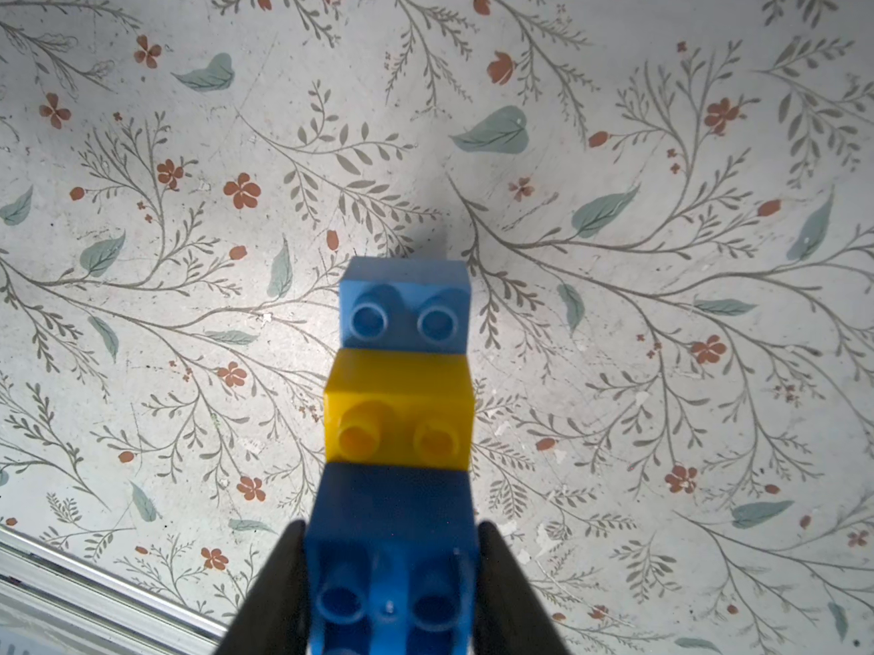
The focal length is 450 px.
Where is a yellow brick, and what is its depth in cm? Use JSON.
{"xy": [399, 397], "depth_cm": 9.4}
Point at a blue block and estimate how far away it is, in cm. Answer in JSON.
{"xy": [390, 539], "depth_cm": 7.7}
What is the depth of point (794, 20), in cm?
18.2
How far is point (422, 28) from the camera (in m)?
0.19
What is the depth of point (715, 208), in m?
0.21
